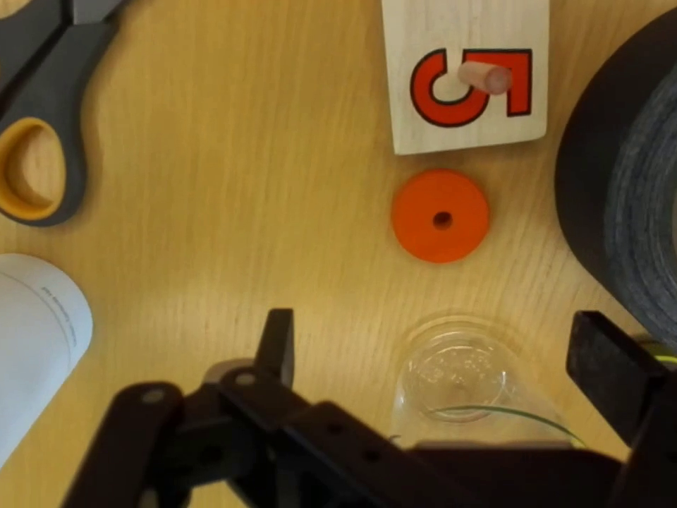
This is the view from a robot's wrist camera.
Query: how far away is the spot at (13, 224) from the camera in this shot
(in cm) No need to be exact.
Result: About 22 cm
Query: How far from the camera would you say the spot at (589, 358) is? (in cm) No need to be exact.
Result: About 15 cm
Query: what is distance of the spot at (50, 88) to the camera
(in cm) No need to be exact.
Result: About 19 cm
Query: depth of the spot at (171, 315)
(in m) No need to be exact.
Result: About 0.23 m
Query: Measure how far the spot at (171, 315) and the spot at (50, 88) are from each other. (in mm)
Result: About 100 mm
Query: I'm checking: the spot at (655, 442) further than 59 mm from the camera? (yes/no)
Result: Yes
